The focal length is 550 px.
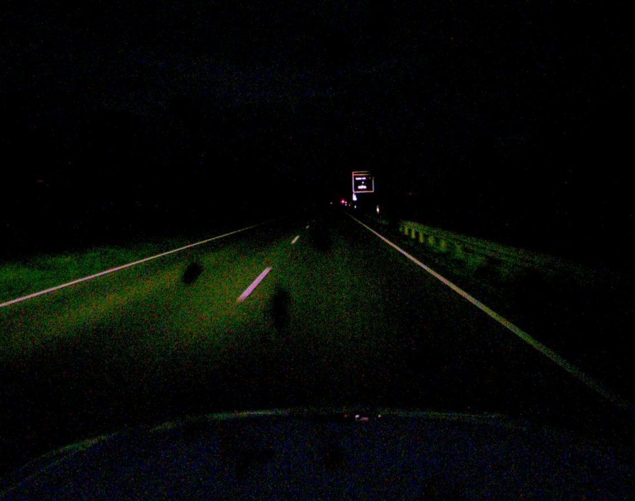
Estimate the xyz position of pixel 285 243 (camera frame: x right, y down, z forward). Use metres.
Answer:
(-1.18, -0.27, 20.25)

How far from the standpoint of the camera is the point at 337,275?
11328 mm

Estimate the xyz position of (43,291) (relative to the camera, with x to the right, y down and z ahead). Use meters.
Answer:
(-4.77, 0.69, 9.77)

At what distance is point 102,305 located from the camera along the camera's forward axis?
8310 mm

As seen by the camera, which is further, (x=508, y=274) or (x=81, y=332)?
(x=508, y=274)

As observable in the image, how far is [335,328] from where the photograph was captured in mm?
6835

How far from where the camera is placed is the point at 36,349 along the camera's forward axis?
592 centimetres

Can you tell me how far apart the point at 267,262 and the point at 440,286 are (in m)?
5.54

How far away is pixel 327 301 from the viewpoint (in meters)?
8.52

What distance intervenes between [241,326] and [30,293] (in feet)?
15.1

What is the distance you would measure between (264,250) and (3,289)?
8573 millimetres

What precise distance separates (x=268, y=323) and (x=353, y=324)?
1067 millimetres

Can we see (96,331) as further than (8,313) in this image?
No

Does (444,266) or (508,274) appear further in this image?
(444,266)

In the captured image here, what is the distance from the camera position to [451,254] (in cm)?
1449

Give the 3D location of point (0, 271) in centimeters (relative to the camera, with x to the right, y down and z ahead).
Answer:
(-604, 39, 1066)

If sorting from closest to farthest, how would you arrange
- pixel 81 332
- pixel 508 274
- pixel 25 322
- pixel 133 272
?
pixel 81 332, pixel 25 322, pixel 508 274, pixel 133 272

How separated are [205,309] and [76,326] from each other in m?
1.71

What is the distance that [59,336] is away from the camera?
6.47m

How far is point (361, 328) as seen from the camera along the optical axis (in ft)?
21.9

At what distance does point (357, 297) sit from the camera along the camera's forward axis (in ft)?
29.0

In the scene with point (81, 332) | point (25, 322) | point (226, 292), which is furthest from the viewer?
point (226, 292)

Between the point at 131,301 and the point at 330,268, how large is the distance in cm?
495
